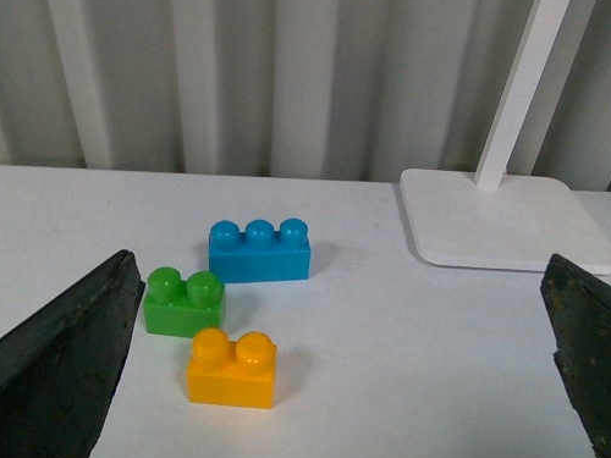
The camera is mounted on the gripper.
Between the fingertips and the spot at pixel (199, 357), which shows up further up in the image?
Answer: the fingertips
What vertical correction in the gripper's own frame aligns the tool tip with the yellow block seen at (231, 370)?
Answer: 228 mm down
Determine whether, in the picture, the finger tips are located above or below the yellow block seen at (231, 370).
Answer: above
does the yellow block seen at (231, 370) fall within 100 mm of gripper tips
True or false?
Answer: false
